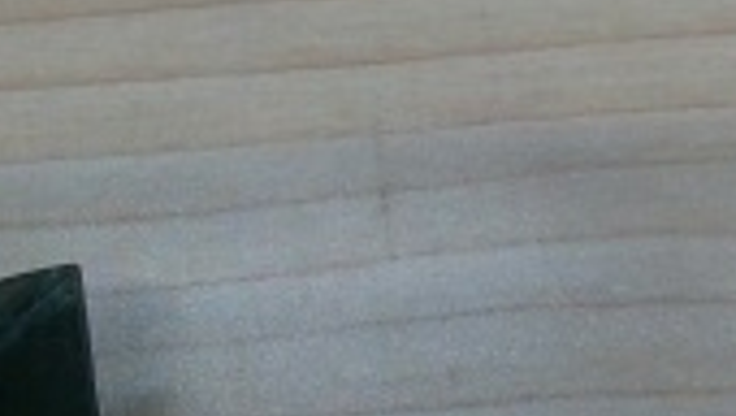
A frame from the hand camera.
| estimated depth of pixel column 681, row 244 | 10.4 centimetres |
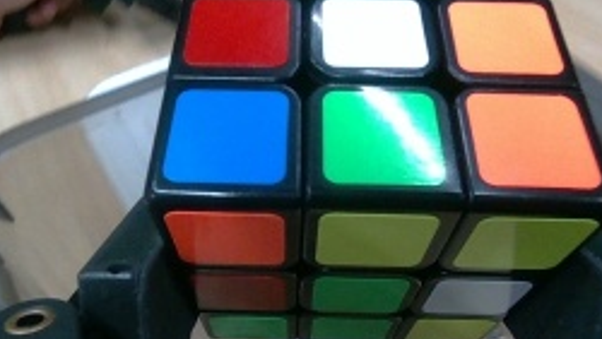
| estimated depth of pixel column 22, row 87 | 38.5 centimetres |
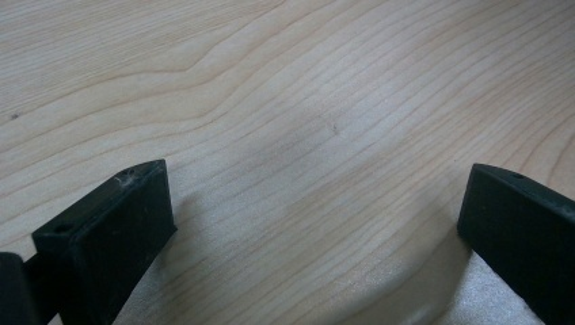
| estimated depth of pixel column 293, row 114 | 11.3 centimetres |
